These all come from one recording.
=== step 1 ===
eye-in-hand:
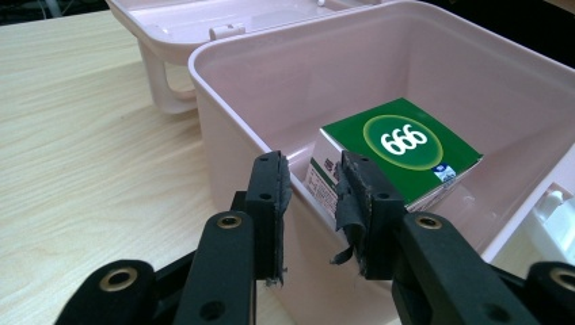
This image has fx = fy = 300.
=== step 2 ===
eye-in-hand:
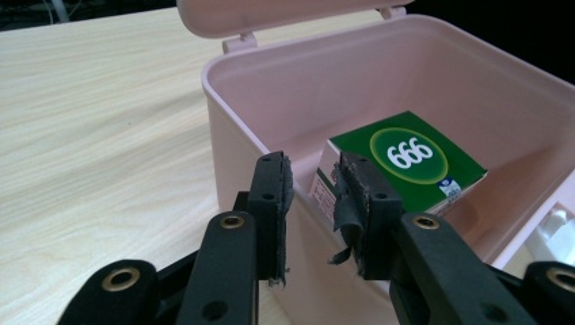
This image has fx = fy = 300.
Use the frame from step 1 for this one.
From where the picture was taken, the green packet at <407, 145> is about 19.4 centimeters away.
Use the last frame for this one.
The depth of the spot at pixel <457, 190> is 18.4 centimeters.
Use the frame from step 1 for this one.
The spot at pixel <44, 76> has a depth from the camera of 31.8 centimeters.
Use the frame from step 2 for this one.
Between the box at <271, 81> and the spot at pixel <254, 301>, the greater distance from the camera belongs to the box at <271, 81>.
